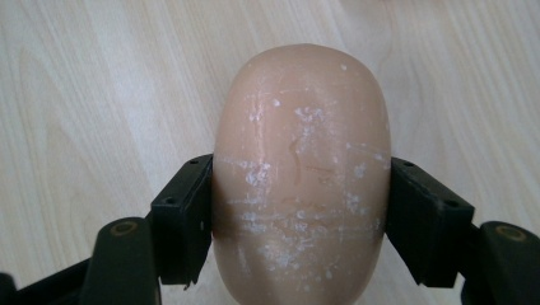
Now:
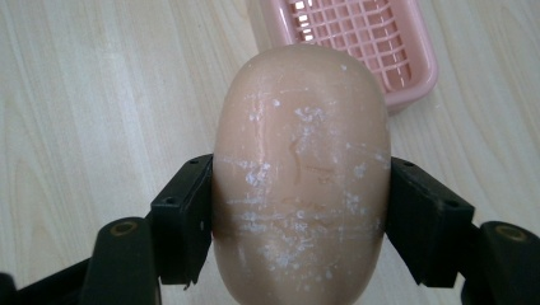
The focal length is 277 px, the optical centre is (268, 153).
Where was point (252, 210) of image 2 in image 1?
moved
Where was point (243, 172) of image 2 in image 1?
moved
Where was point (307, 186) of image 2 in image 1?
moved
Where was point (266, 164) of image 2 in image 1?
moved
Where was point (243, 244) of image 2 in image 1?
moved
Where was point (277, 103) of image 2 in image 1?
moved
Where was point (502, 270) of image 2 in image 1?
on the gripper
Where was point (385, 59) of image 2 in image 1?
out of view
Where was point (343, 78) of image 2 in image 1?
moved
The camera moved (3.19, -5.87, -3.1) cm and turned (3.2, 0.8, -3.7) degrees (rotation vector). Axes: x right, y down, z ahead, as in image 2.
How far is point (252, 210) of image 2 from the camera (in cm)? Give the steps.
Same point in image 1: it moved, so can't triangulate
Depth ≈ 7.3 cm
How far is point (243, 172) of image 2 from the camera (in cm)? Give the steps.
Same point in image 1: it moved, so can't triangulate
Depth ≈ 7.4 cm
